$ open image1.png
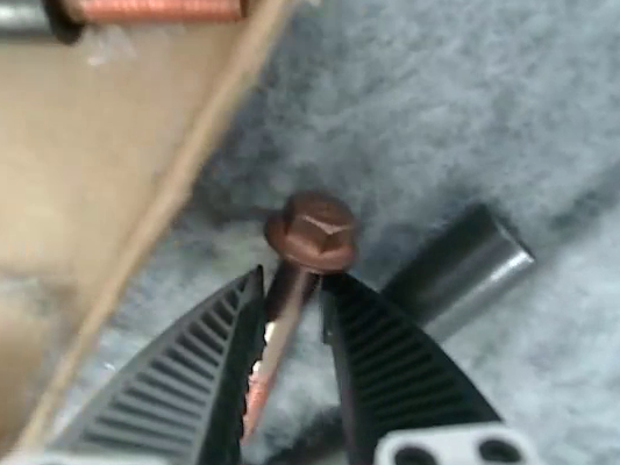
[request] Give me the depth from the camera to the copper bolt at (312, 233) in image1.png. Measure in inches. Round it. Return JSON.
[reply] {"answer_in": 4}
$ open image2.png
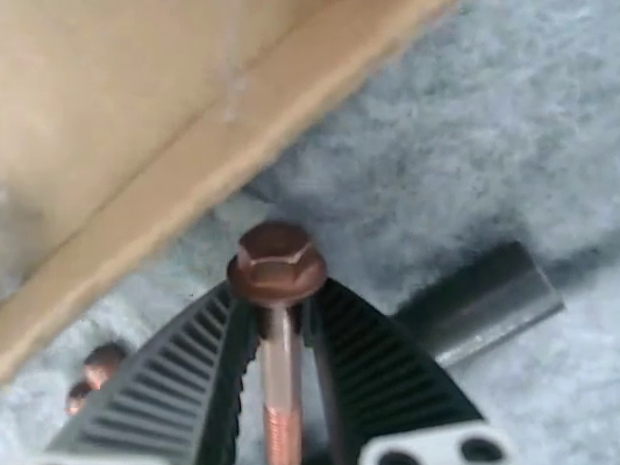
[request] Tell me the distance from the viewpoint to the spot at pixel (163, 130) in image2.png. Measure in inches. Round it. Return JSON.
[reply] {"answer_in": 4}
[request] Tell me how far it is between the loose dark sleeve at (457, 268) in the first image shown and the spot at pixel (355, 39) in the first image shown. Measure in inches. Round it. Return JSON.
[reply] {"answer_in": 2}
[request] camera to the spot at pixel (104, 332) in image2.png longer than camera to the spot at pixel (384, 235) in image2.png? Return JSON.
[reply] {"answer": true}
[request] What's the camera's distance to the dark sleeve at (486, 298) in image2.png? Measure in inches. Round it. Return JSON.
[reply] {"answer_in": 4}
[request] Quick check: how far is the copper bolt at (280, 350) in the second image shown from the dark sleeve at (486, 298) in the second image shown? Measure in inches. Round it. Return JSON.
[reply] {"answer_in": 2}
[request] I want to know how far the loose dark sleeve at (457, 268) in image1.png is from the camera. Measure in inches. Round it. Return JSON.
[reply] {"answer_in": 5}
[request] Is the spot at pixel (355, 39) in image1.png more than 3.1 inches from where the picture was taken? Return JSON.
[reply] {"answer": true}
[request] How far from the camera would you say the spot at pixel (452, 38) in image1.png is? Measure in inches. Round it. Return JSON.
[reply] {"answer_in": 4}
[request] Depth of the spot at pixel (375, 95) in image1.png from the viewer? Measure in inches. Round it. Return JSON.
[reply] {"answer_in": 5}
